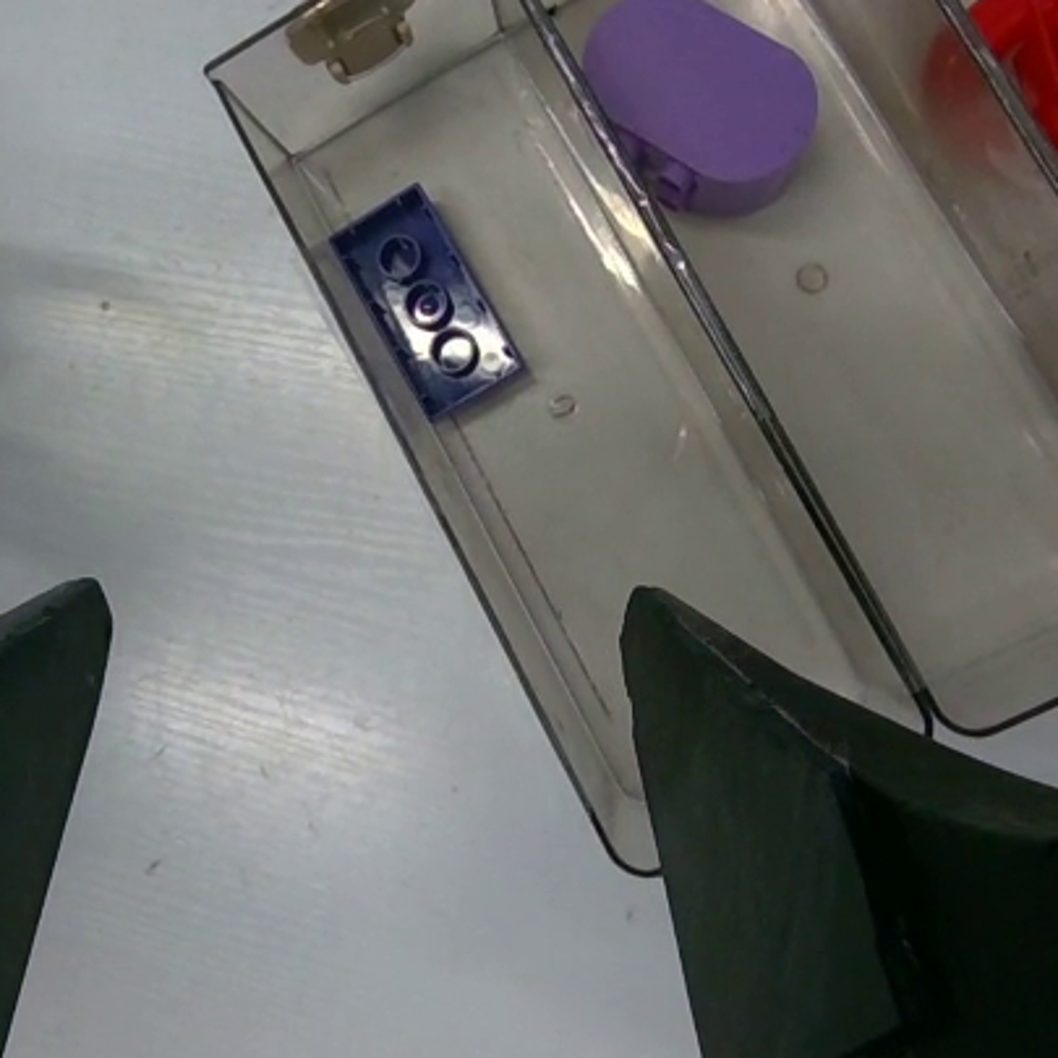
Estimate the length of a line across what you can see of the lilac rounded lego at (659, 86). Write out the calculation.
Real size ≈ 6.3 cm
Opposite edges: (586, 44), (795, 166)
Apparent size = √((795 − 586)² + (166 − 44)²) = 242 px
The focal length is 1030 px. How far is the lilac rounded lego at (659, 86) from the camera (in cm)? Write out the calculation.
Distance from the camera = focal length × real size / apparent size = 1030 × 6.3 / 242 = 26.8 cm
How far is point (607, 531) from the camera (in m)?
0.297
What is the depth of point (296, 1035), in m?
0.309
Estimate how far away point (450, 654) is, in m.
0.304
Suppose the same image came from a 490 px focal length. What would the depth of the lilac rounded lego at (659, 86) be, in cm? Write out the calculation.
Distance from the camera = focal length × real size / apparent size = 490 × 6.3 / 242 = 12.8 cm
